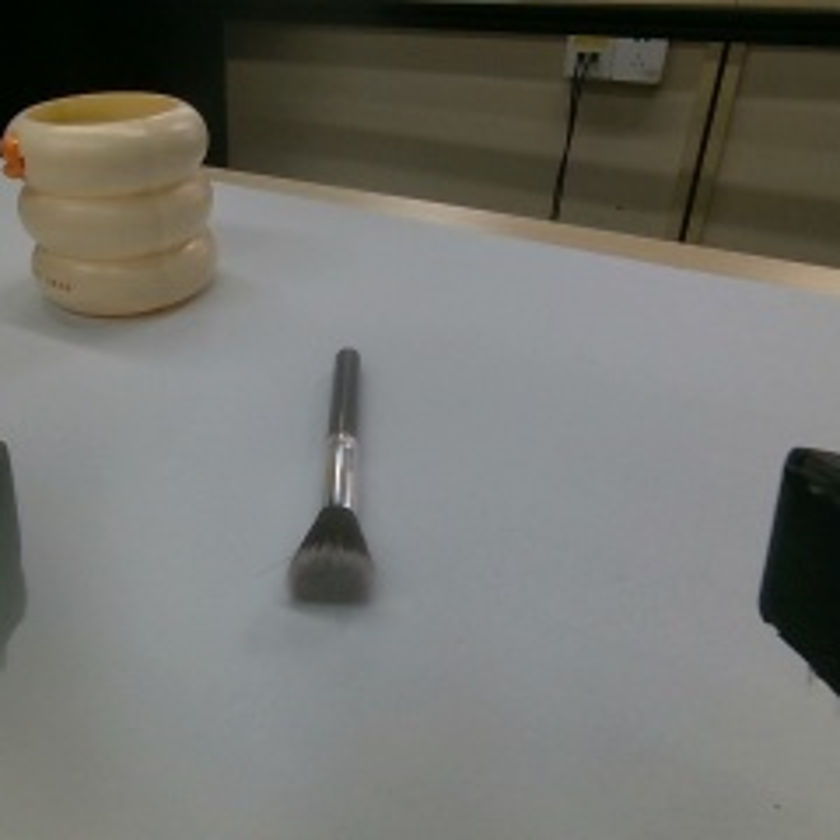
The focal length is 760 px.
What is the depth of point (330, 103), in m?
1.675
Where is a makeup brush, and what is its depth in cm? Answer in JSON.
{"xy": [341, 474], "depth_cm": 27.4}
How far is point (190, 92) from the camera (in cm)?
136.5
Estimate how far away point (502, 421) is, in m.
0.313
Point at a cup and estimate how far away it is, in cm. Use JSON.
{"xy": [110, 201], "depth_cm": 37.1}
